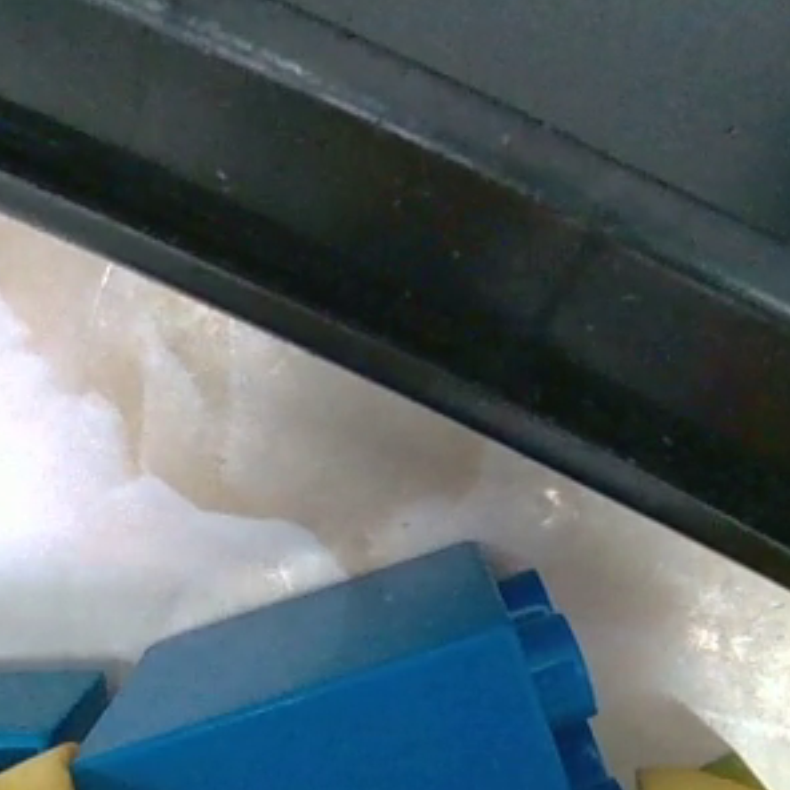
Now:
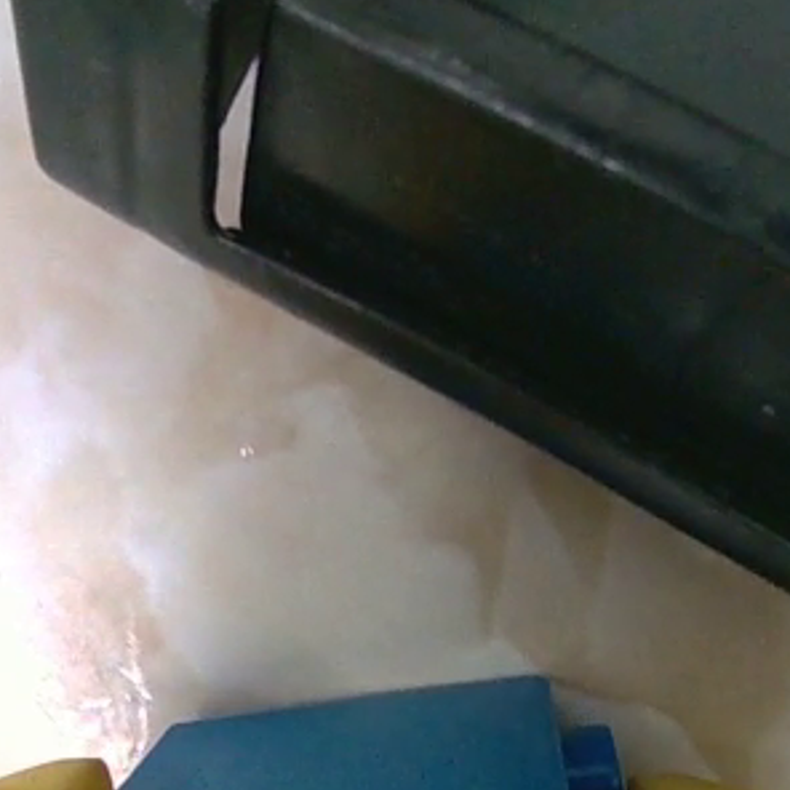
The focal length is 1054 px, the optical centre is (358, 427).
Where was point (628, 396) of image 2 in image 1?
[120, 180]
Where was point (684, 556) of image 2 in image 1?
[295, 381]
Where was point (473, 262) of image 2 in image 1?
out of view
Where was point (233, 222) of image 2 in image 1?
out of view
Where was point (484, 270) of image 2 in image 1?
out of view
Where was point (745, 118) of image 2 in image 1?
out of view
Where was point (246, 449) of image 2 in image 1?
out of view
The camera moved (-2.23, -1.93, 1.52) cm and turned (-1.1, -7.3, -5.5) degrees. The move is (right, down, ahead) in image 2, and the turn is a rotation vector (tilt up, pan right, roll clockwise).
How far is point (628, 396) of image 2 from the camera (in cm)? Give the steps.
Same point in image 1: (120, 180)
Lens distortion: small
With the camera's turn undone = (120, 180) rotated by (1.1, 7.3, 5.5) degrees = (282, 148)
Disparity in x = 282 − 628 = -346 px
Pixels from centre = 282 − 358 = -76 px
Depth = (focal length × move right − pixels from centre × move ahead) ÷ disparity = (1054 × (-2.23) − (-76) × 1.52) ÷ (-346) = (-2350.42 − (-115.52)) ÷ (-346) = -2234.9 ÷ (-346) = 6.5 cm
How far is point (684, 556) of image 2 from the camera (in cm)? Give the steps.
Same point in image 1: (295, 381)
Lens distortion: small
With the camera's turn undone = (295, 381) rotated by (1.1, 7.3, 5.5) degrees = (435, 361)
Disparity in x = 435 − 684 = -249 px
Pixels from centre = 435 − 358 = 77 px
Depth = (focal length × move right − pixels from centre × move ahead) ÷ disparity = (1054 × (-2.23) − 77 × 1.52) ÷ (-249) = (-2350.42 − 117.04) ÷ (-249) = -2467.46 ÷ (-249) = 9.9 cm
